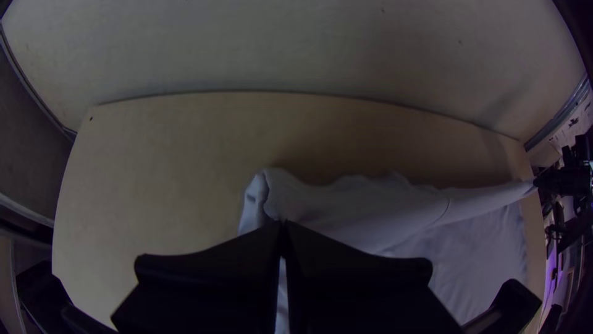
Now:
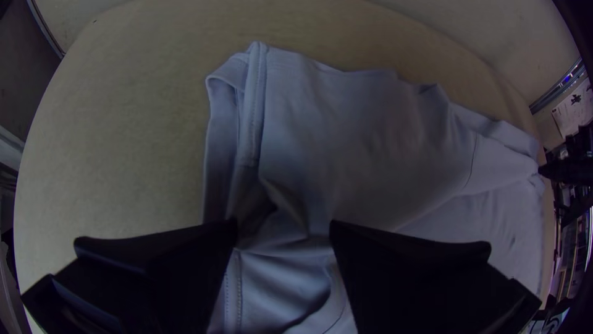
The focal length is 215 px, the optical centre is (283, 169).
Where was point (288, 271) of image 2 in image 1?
out of view
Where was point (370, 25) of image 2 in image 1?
[359, 137]
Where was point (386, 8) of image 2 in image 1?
[379, 99]
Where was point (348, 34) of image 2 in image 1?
[335, 163]
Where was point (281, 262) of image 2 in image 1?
out of view
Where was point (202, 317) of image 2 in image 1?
on the gripper
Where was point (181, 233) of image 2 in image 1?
on the gripper
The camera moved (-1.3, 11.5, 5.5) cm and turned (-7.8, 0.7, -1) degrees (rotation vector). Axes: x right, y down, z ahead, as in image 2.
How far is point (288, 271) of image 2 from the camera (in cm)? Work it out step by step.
Same point in image 1: out of view, so can't triangulate
Depth by eye: about 11.6 cm
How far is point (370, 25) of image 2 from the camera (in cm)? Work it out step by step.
Same point in image 1: (359, 137)
Lens distortion: too large to triangulate
Depth by eye: about 22.3 cm
